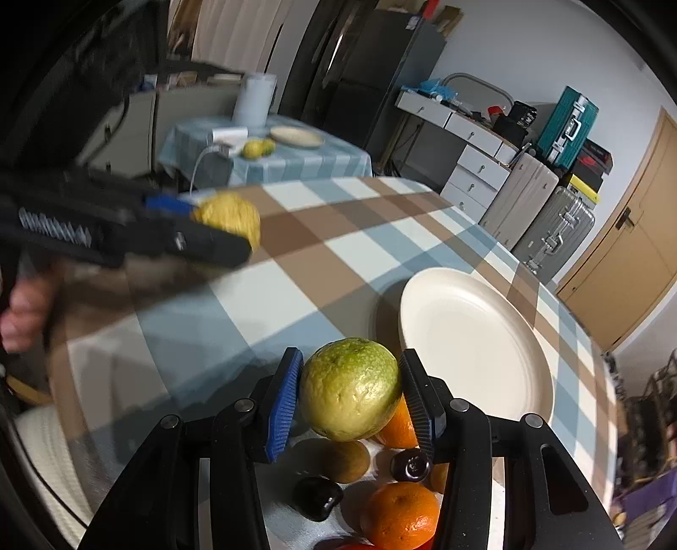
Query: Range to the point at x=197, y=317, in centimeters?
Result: About 18.8 cm.
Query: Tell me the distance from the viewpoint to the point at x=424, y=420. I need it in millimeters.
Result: About 71 mm.
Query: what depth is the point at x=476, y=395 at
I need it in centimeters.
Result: About 22.9 cm.
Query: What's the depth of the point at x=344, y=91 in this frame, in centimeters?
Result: About 229.5 cm.
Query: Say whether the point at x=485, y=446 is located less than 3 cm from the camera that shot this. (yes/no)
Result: No.
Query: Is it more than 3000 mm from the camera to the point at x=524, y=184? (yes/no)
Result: No.
